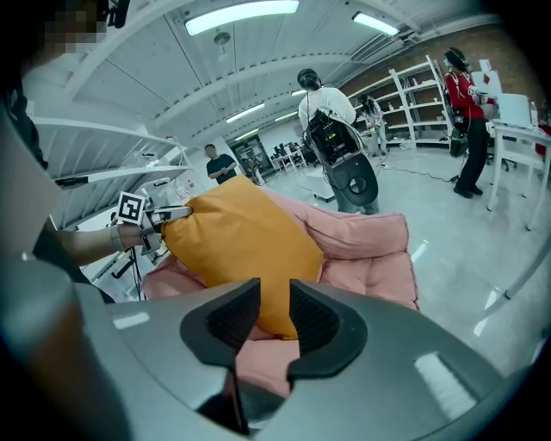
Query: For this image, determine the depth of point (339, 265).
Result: 19.7in
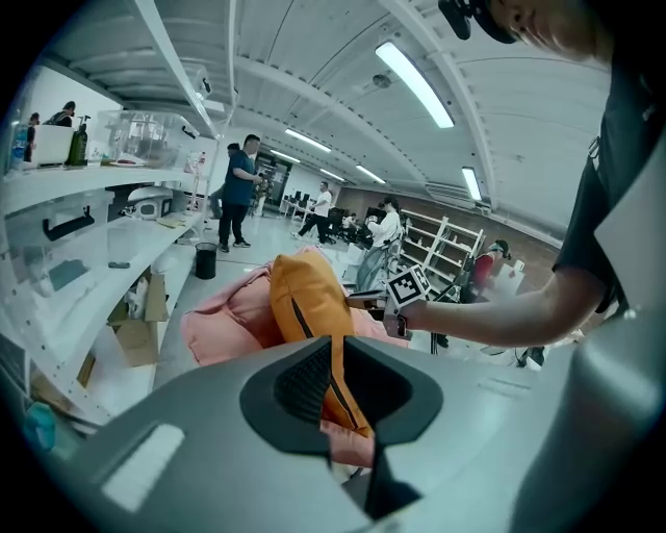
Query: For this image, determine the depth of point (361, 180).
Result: 205.8in
